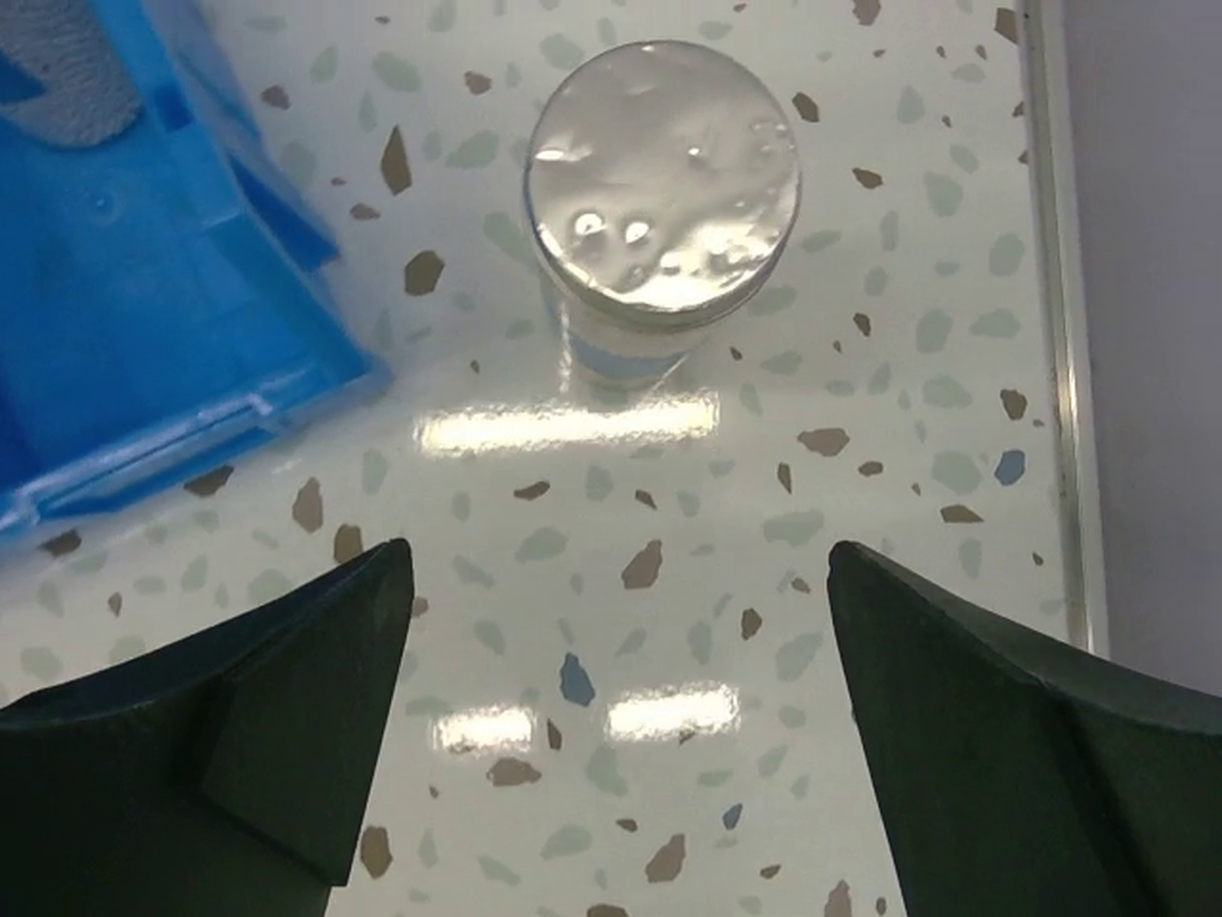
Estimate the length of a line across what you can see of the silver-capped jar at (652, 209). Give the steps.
Physical size ≈ 5.6 cm
Opposite edges: (536, 243), (799, 167)
Apparent size = sqrt((799 - 536)^2 + (243 - 167)^2) = 274 px
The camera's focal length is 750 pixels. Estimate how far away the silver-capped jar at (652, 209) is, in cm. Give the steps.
Distance from the camera = focal length * physical size / apparent size = 750 * 5.6 / 274 = 15.3 cm
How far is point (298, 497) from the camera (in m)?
0.293
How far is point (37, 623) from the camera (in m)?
0.285
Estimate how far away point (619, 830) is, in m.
0.301
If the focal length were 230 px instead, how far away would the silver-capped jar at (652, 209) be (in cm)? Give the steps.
Distance from the camera = focal length * physical size / apparent size = 230 * 5.6 / 274 = 4.7 cm
